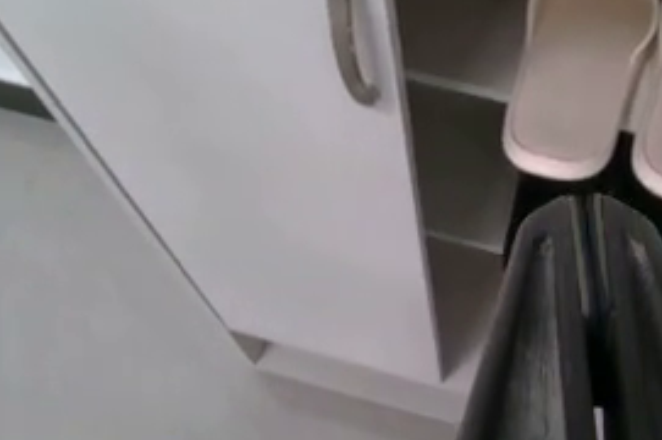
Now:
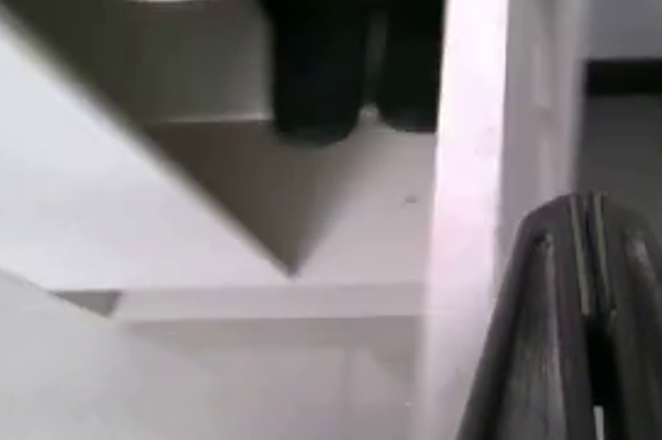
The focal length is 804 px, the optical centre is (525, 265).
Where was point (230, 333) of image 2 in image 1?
[352, 408]
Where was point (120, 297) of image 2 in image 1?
[269, 348]
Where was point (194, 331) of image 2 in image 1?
[321, 396]
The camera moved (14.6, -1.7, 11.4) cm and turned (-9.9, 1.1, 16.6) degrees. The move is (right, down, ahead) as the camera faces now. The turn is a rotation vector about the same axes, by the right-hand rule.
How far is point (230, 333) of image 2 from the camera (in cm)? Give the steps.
Same point in image 1: (352, 408)
Lens distortion: small
Without the rotation = (352, 408) rotated by (9.9, -1.1, -16.6) degrees = (367, 314)
Disparity in x = 367 - 230 = 137 px
Pixels from centre = 367 - 525 = -158 px
Depth = (focal length × move right - pixels from centre × move ahead) / disparity = (804 × 14.6 - (-158) × 11.4) / 137 = (11738.4 - (-1801.2)) / 137 = 13539.6 / 137 = 98.8 cm
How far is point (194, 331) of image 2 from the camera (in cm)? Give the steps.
Same point in image 1: (321, 396)
Lens distortion: small
Without the rotation = (321, 396) rotated by (9.9, -1.1, -16.6) degrees = (334, 312)
Disparity in x = 334 - 194 = 140 px
Pixels from centre = 334 - 525 = -191 px
Depth = (focal length × move right - pixels from centre × move ahead) / disparity = (804 × 14.6 - (-191) × 11.4) / 140 = (11738.4 - (-2177.4)) / 140 = 13915.8 / 140 = 99.4 cm
